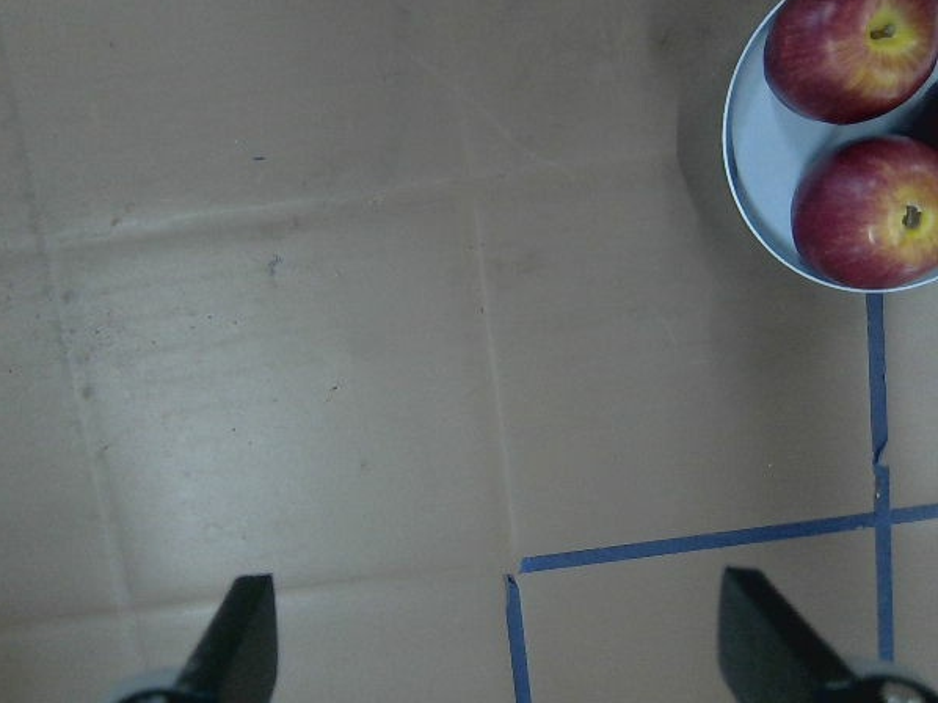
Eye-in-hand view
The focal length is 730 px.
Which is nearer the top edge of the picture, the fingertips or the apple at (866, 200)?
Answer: The apple at (866, 200) is nearer the top of the picture than the fingertips.
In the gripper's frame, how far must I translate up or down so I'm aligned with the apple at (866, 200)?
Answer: Move 10.3 cm up.
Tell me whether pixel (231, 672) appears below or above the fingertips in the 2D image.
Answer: Pixel (231, 672) appears below the fingertips in the 2D image.
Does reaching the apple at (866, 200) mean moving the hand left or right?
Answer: Right, no doubt.
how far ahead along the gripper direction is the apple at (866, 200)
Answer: 21.2 cm in the pointing direction.
